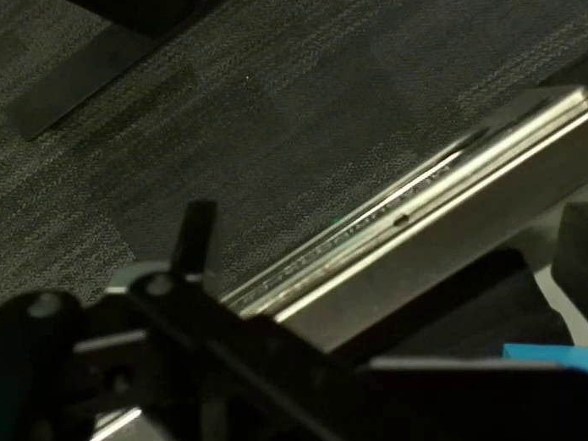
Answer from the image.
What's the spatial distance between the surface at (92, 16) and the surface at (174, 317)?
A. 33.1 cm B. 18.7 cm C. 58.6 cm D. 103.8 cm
D. 103.8 cm
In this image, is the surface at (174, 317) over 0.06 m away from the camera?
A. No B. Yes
B. Yes
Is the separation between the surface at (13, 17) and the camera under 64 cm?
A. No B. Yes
A. No
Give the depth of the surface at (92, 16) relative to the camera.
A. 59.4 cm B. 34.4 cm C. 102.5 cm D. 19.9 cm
C. 102.5 cm
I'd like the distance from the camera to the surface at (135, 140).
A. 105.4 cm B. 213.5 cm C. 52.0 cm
A. 105.4 cm
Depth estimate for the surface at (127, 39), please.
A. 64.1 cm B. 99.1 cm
B. 99.1 cm
